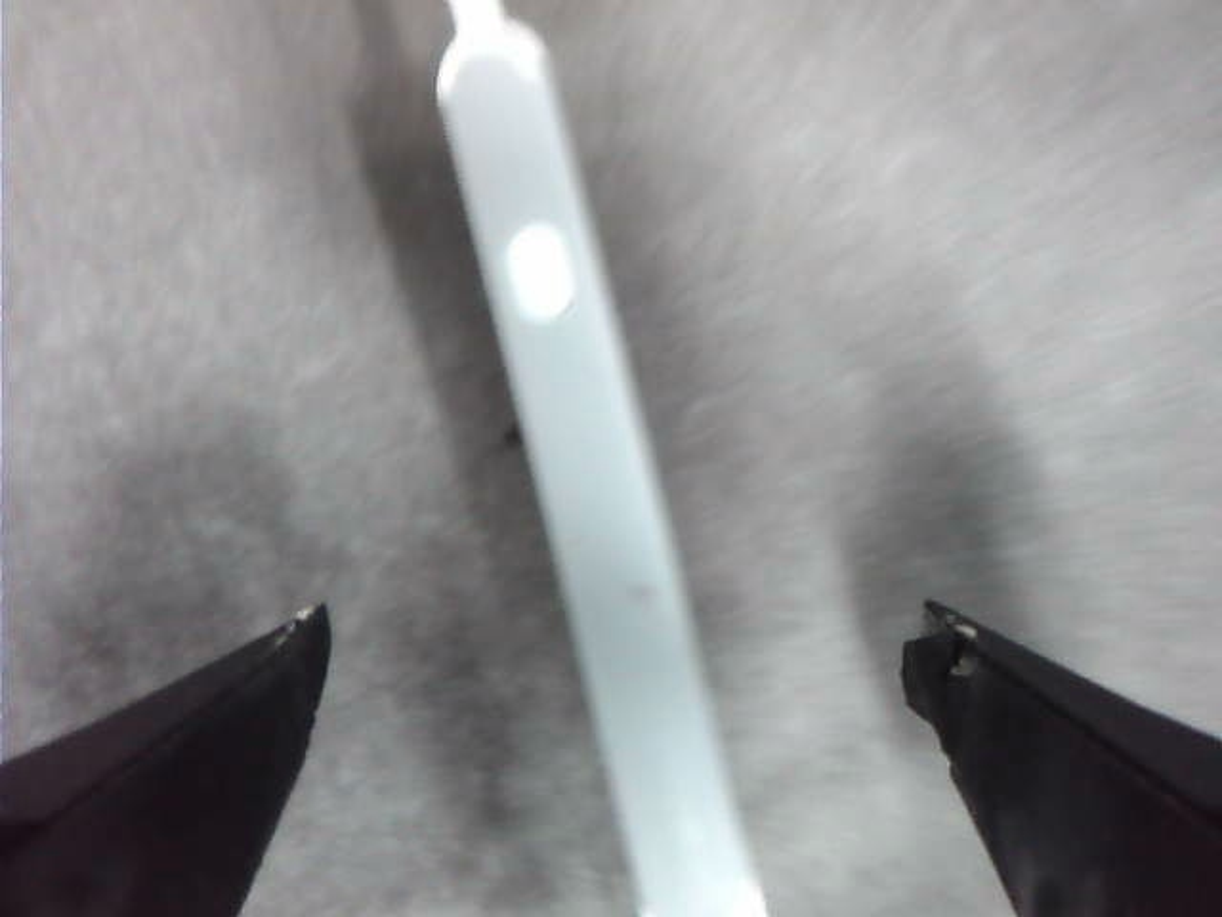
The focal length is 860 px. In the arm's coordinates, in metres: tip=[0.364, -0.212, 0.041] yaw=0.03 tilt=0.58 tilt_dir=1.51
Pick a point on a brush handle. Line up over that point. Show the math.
Brush handle: at (583, 497)
Going straight down, the gripper lands at: (618, 637)
Gap right in the picture: about -0.007 m
Gap up in the picture: about 0.025 m
Picture right, in the arm's axes = (cos(yaw), sin(yaw)) = (cos(0.03), sin(0.03)) = (1.000, 0.030)
Picture up, in the arm's axes = (-sin(yaw), cos(yaw)) = (-0.030, 1.000)
Move = gap right * picture right + gap up * picture up = -0.007 * (1.000, 0.030) + 0.025 * (-0.030, 1.000) = (-0.008, 0.025) m
New position = tip + move = (0.364, -0.212) + (-0.008, 0.025) = (0.356, -0.187) m
Length of the move = sqrt((-0.008)^2 + 0.025^2) = 0.026 m
Lined up already (within 0.02 m)? 0.026 >= 0.02, so no
